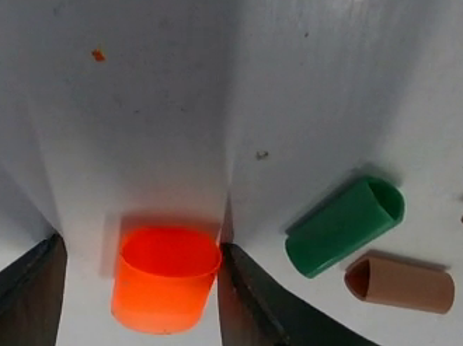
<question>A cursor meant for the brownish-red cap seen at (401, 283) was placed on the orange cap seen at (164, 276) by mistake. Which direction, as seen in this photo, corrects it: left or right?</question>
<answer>Right</answer>
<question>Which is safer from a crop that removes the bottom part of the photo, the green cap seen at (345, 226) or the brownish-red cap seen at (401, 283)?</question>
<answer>The green cap</answer>
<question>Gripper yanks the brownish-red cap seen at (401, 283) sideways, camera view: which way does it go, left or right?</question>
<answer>Left</answer>
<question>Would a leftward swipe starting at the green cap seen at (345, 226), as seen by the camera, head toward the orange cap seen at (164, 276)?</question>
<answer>Yes</answer>
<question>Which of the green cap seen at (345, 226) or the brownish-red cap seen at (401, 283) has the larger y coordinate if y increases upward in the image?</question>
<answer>The green cap</answer>
